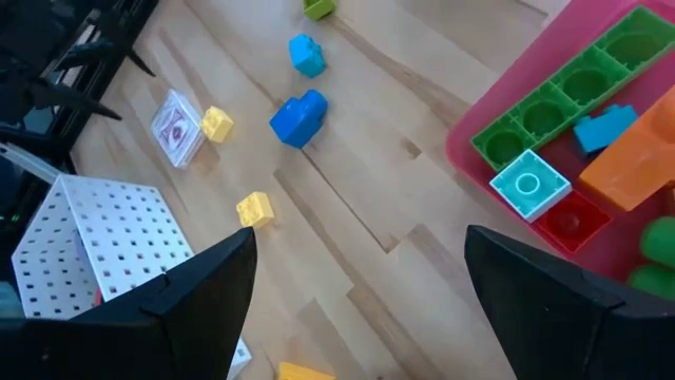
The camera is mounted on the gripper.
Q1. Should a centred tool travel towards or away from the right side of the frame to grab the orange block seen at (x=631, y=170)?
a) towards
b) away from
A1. a)

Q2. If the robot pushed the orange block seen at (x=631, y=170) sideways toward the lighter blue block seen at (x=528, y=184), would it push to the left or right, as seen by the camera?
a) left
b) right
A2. a)

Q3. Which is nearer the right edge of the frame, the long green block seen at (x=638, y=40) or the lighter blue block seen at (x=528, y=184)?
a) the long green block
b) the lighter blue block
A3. a)

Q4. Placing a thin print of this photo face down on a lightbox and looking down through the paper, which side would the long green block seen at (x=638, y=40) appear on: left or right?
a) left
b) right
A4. a)

